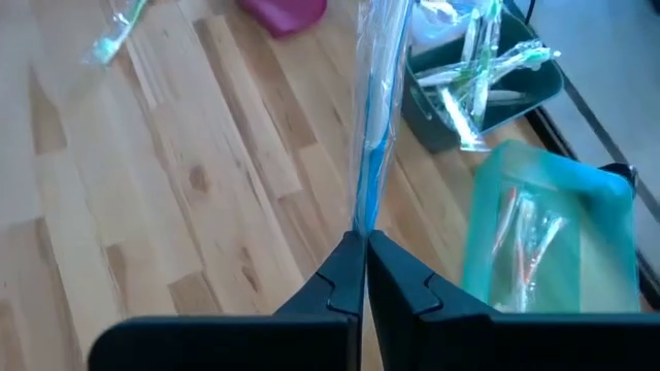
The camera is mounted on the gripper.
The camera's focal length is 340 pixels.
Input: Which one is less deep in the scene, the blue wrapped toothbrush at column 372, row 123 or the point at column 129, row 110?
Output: the blue wrapped toothbrush at column 372, row 123
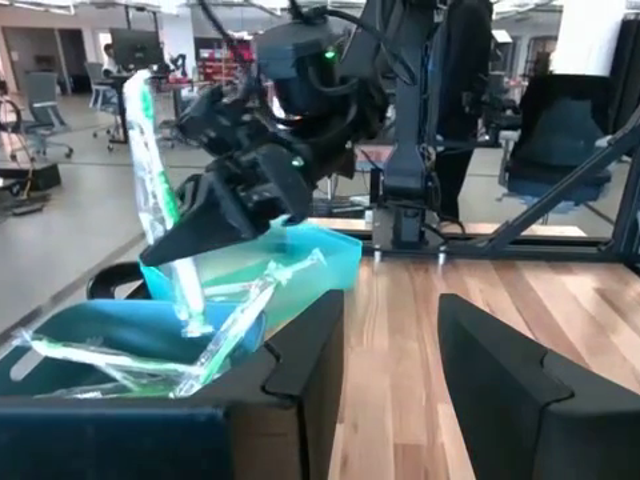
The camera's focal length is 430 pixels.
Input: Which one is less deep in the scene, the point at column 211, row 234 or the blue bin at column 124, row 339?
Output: the point at column 211, row 234
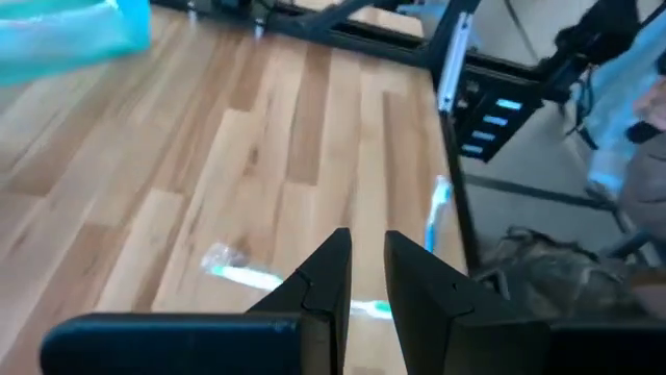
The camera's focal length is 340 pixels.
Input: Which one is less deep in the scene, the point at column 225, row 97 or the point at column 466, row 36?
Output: the point at column 225, row 97
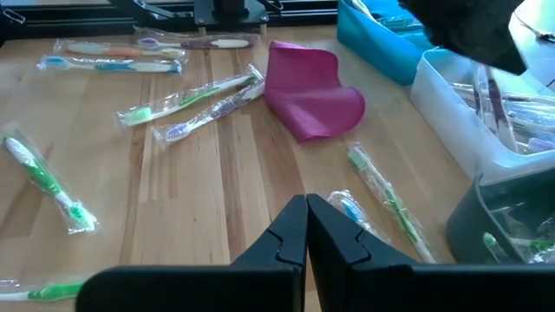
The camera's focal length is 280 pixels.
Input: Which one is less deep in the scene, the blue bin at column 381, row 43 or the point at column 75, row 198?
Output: the point at column 75, row 198
